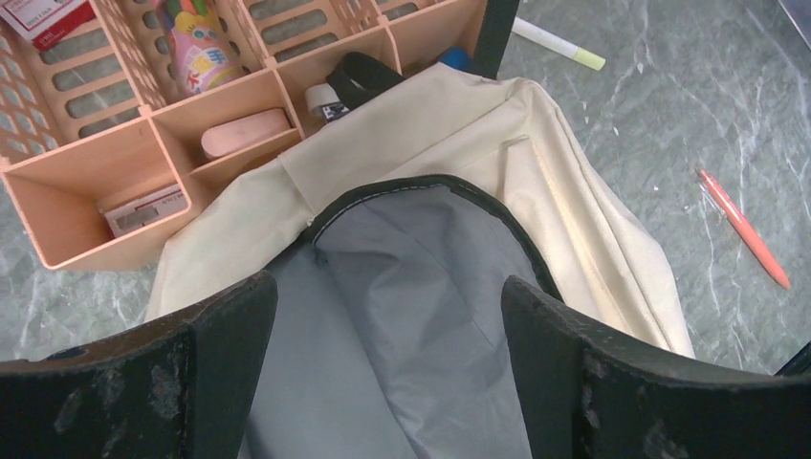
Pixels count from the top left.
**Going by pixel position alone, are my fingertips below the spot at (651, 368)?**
No.

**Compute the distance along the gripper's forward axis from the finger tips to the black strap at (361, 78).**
17.8 centimeters.

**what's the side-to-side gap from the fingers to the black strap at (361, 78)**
2.5 centimeters left.

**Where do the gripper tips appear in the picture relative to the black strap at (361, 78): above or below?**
Below.

